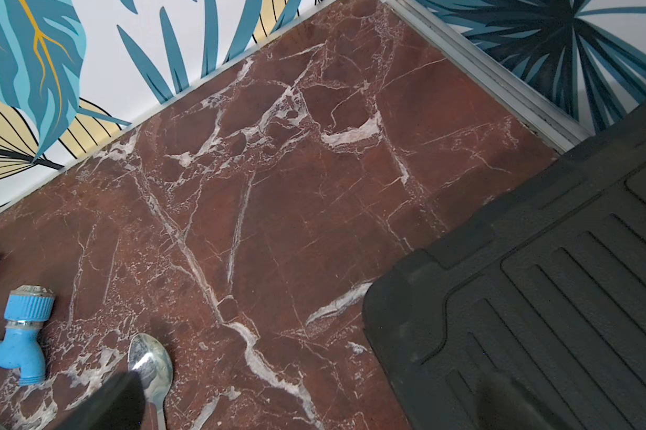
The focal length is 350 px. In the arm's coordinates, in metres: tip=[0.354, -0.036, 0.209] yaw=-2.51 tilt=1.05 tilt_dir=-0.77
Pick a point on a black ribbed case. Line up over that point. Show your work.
Black ribbed case: at (629, 285)
Going straight down, the gripper lands at: (386, 411)
Error right in the picture ≈ 0.138 m
Error up in the picture ≈ 0.050 m
Picture right, in the arm's axes = (cos(yaw), sin(yaw)) = (cos(-2.51), sin(-2.51)) = (-0.807, -0.590)
Picture up, in the arm's axes = (-sin(yaw), cos(yaw)) = (0.590, -0.807)
Move = error right × picture right + error up × picture up = 0.138 × (-0.807, -0.590) + 0.050 × (0.590, -0.807) = (-0.082, -0.122) m
New position = tip + move = (0.354, -0.036) + (-0.082, -0.122) = (0.272, -0.158) m
Distance to move = √((-0.082)² + (-0.122)²) = 0.147 m
Lined up already (within 0.02 m)? 0.147 ≥ 0.02, so no
